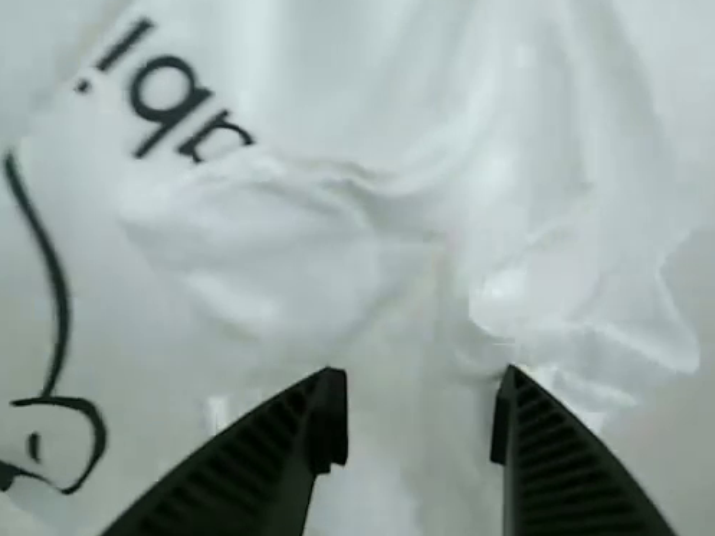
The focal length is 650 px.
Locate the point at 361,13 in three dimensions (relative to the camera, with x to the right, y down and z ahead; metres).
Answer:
(0.001, -0.054, 0.141)

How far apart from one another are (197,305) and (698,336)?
131mm

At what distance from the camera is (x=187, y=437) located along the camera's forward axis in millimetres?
179

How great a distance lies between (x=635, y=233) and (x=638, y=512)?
0.286 ft

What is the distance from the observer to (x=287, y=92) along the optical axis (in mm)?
147

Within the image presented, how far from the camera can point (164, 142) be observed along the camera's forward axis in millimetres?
152

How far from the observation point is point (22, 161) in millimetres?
156

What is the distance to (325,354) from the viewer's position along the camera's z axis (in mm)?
167

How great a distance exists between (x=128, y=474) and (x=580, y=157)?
0.477 feet

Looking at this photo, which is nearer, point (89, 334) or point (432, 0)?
point (432, 0)

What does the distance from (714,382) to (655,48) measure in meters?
0.091

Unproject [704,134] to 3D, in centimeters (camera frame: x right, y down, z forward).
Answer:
(8.0, -3.1, 15.0)

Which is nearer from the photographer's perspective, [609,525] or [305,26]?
[609,525]

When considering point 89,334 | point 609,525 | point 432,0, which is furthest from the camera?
point 89,334

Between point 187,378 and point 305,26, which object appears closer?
point 305,26

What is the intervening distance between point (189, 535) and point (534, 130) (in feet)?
0.370

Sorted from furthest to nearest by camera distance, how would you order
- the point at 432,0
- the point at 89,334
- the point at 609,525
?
the point at 89,334 → the point at 432,0 → the point at 609,525

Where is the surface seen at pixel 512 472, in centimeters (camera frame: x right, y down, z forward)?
(2.4, 3.1, 9.8)

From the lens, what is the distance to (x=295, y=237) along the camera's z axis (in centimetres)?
15.7

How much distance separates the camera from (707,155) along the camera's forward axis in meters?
0.152

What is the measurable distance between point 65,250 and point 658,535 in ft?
0.461

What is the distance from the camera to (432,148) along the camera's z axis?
0.151m

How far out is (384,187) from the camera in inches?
5.94
